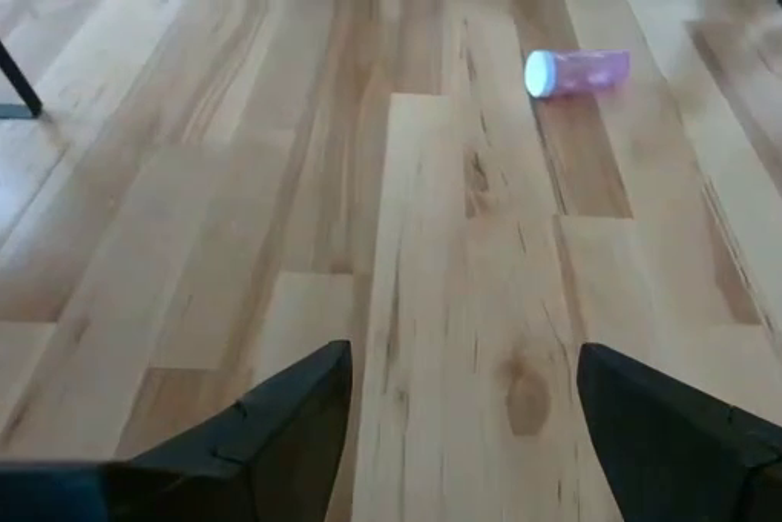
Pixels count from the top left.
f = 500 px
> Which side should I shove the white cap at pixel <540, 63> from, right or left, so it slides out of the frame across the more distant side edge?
right
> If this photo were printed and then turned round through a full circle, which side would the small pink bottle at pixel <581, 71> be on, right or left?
right
